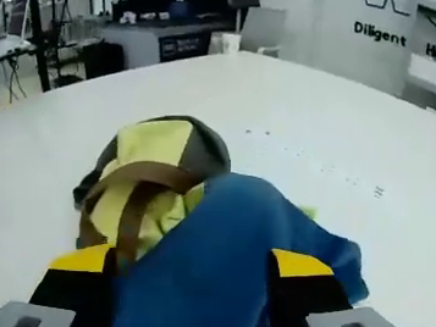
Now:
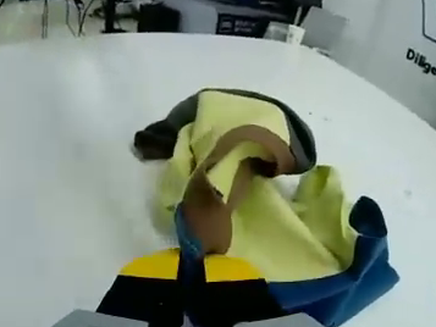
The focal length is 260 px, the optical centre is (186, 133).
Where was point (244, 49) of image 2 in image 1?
[178, 72]
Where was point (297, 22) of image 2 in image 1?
[238, 27]
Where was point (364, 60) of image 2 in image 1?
[314, 46]
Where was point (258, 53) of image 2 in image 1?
[193, 72]
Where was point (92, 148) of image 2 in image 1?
[19, 229]
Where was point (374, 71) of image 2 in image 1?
[326, 54]
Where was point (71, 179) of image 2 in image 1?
[3, 266]
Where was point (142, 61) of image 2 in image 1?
[69, 117]
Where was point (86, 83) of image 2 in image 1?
[14, 156]
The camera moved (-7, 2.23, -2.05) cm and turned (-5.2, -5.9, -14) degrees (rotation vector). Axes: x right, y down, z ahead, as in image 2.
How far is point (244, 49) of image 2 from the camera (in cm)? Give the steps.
In image 1: (178, 72)
Lens distortion: too large to triangulate
Estimated depth ≈ 71.2 cm
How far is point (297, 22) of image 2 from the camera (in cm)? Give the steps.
In image 1: (238, 27)
Lens distortion: too large to triangulate
Estimated depth ≈ 228.4 cm
